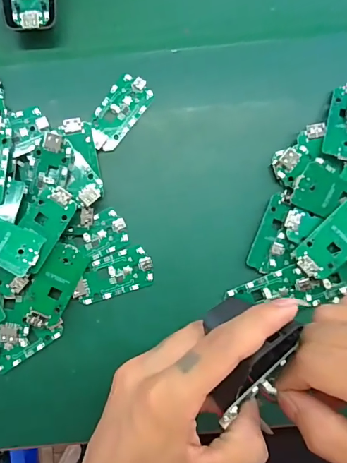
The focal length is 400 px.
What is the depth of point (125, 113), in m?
0.311
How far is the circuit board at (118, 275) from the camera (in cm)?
30.6
